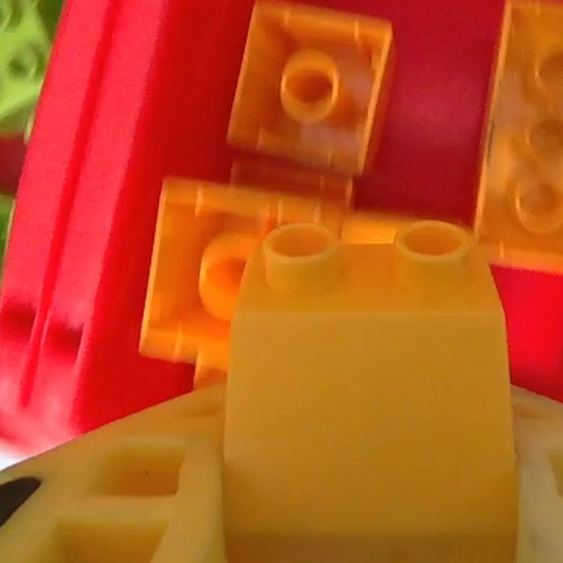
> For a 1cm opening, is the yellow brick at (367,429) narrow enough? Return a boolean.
false
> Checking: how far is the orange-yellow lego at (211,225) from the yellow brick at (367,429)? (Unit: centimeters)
7.0cm
